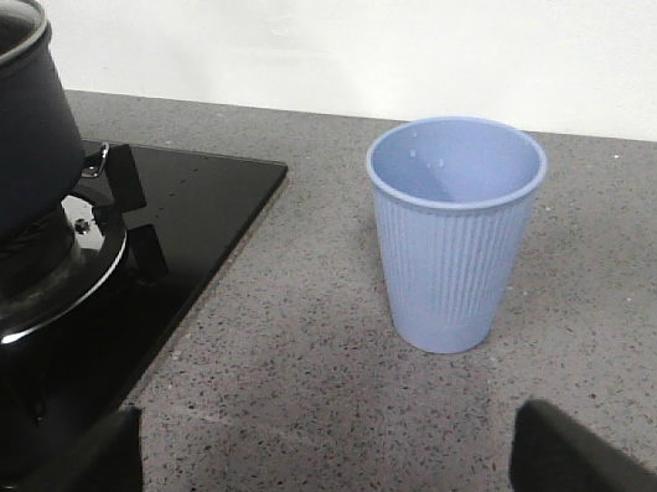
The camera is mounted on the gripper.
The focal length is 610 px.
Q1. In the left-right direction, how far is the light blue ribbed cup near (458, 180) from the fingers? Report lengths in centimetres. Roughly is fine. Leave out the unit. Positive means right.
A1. +7

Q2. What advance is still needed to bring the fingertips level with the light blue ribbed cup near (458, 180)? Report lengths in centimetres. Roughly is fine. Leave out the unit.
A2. 22

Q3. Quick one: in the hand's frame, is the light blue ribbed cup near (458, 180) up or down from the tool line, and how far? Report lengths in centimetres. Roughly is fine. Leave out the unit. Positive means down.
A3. -1

